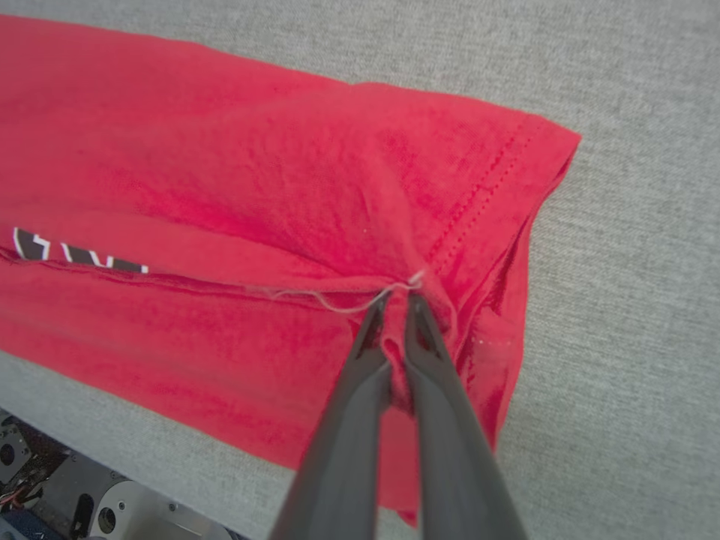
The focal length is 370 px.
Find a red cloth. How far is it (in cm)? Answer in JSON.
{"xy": [266, 178], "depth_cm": 12.3}
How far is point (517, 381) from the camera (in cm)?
12.4
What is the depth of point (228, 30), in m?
0.15
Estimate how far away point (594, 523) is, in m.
0.12
